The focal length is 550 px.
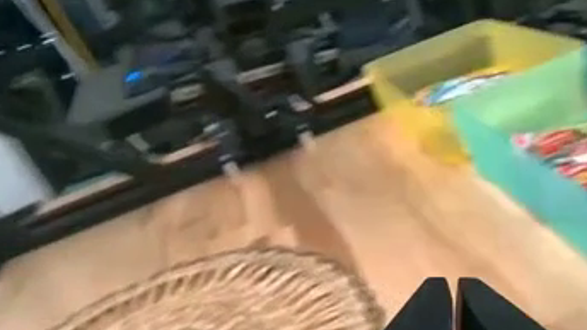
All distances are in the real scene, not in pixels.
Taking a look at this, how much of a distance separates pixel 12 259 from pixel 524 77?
0.691 m

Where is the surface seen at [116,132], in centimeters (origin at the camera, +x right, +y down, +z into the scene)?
(-33.1, -5.9, 114.5)

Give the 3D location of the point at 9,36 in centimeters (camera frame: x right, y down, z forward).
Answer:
(-159.5, -72.2, 355.5)

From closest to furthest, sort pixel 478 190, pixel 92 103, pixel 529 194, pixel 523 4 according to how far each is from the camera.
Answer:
pixel 529 194
pixel 478 190
pixel 92 103
pixel 523 4

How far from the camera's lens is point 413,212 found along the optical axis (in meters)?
0.499

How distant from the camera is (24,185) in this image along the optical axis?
368.4 cm

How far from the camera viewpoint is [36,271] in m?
0.731

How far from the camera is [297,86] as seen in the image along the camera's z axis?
0.608 metres

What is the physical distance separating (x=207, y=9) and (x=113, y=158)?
0.292m

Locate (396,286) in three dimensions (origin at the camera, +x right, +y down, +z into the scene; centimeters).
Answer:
(7.8, 9.2, 40.7)

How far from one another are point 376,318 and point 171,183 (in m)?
0.497

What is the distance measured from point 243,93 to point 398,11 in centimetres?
292.2

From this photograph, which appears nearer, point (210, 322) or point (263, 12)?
point (210, 322)

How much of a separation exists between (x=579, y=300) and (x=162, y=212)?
551 mm

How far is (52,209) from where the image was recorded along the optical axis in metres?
0.850

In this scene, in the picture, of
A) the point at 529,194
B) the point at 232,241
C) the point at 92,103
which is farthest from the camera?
the point at 92,103

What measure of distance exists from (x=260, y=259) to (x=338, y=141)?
29.3 cm

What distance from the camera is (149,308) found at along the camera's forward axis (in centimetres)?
51.4

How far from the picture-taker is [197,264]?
544 mm

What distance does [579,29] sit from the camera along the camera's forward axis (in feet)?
9.557

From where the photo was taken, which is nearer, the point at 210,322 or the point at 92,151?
the point at 210,322

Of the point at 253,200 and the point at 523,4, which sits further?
the point at 523,4

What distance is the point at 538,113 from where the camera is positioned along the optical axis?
1.762 ft
